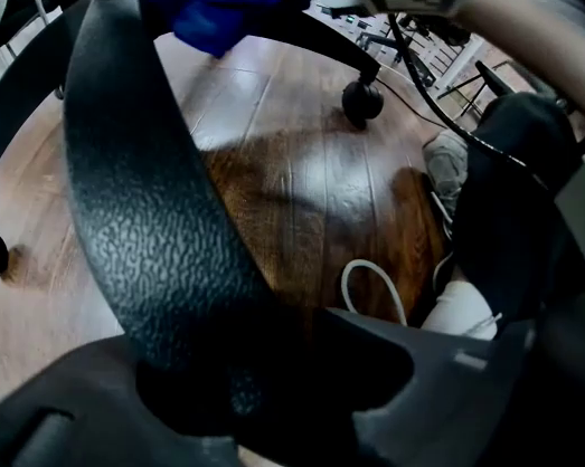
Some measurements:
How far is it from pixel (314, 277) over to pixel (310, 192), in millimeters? 88
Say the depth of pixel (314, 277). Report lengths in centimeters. 14.9
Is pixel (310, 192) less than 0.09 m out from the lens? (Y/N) N
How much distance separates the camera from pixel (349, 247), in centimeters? 16.8
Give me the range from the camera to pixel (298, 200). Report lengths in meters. 0.169
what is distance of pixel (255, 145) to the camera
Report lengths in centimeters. 17.8
